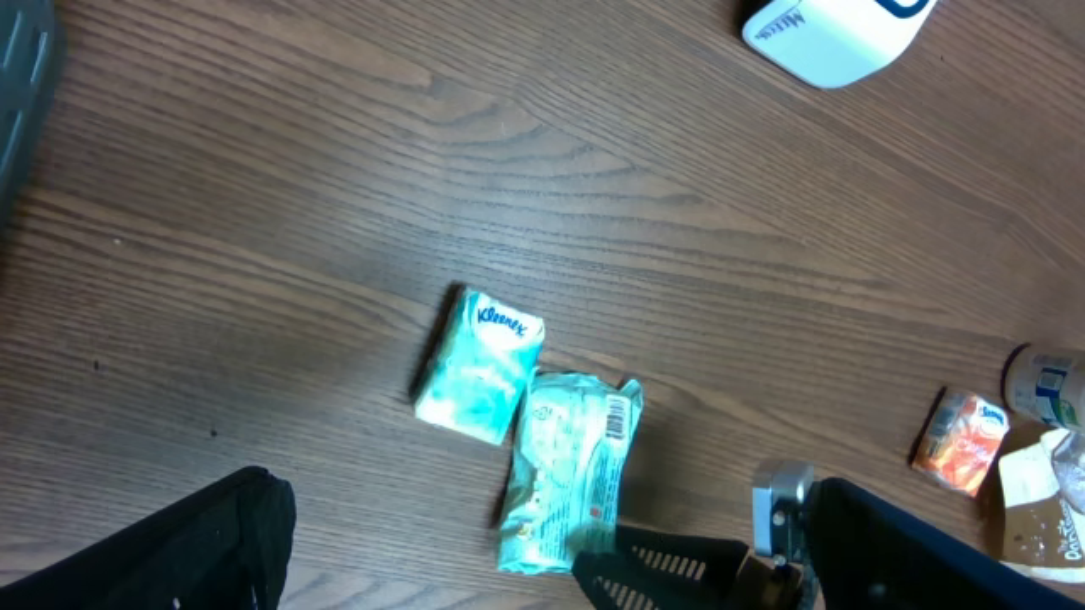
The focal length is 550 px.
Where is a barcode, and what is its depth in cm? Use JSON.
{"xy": [616, 400], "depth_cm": 33.1}
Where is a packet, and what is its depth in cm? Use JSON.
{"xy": [578, 415], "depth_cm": 32.2}
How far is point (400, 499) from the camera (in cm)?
32.0
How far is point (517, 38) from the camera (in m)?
0.315
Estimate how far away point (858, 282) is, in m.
0.419
